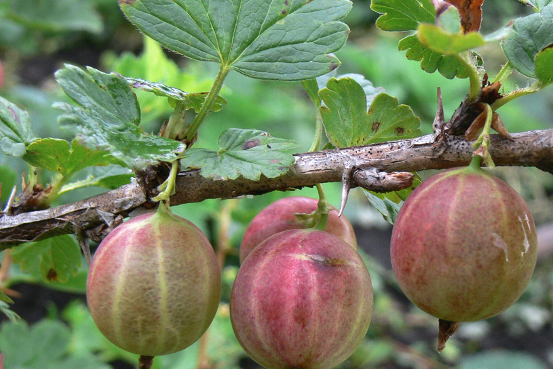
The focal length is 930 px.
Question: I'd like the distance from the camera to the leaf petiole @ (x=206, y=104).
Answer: 5.2 in

